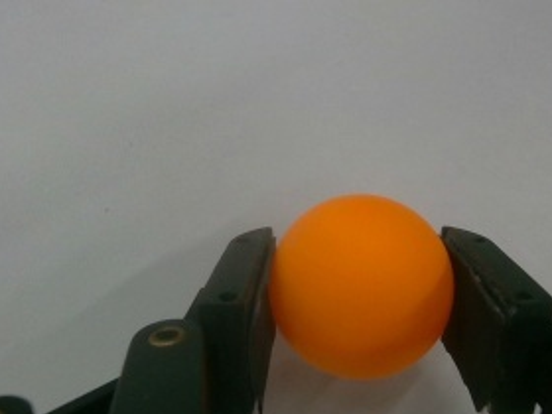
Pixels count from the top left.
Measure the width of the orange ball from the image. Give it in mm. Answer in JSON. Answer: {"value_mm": 32}
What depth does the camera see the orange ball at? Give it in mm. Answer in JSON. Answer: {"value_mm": 67}
